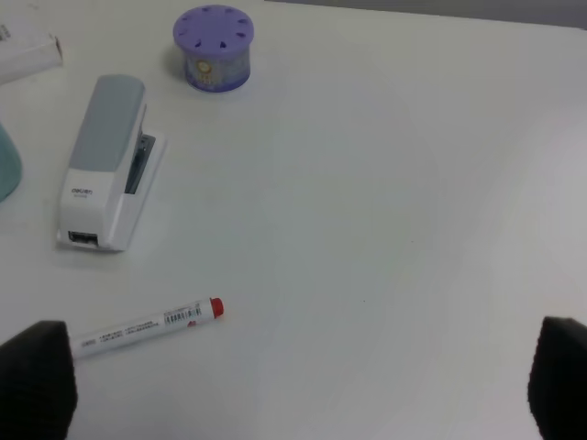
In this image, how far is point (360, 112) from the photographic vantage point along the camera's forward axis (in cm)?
54.4

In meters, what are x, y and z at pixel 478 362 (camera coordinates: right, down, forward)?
(0.128, 0.099, 0.394)

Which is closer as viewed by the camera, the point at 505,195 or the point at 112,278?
the point at 112,278

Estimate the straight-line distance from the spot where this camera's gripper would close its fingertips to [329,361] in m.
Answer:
0.279

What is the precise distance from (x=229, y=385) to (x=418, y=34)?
440 mm

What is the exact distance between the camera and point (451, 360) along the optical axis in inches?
15.49

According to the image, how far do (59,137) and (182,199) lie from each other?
135 millimetres

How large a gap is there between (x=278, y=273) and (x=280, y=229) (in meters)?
0.042

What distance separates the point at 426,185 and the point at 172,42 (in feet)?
1.018

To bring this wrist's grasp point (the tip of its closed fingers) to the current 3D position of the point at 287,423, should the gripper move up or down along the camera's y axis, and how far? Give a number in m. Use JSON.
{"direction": "down", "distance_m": 0.101}

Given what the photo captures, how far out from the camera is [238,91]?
21.88 inches

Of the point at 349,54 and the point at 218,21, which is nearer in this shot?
the point at 218,21

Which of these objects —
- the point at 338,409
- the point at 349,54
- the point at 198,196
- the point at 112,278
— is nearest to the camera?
the point at 338,409

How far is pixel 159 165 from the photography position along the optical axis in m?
0.493

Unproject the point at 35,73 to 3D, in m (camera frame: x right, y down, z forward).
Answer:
(-0.257, -0.145, 0.557)

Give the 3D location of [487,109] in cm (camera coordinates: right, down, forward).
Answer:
(18.8, -10.9, 55.3)

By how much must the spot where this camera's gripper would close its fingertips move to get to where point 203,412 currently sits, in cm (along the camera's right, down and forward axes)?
(-6.2, 9.4, 24.5)

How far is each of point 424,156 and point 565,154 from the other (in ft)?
0.430

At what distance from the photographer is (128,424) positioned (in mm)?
359

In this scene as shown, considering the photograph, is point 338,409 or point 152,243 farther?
point 152,243

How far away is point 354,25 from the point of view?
629 mm

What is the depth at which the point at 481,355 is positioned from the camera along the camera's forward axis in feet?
1.303

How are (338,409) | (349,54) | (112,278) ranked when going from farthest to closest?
(349,54)
(112,278)
(338,409)

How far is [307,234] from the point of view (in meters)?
0.454

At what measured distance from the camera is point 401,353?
1.297ft

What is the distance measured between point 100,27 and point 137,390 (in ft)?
1.355

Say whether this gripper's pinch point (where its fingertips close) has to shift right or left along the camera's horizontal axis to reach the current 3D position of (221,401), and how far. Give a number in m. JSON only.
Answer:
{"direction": "left", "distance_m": 0.051}
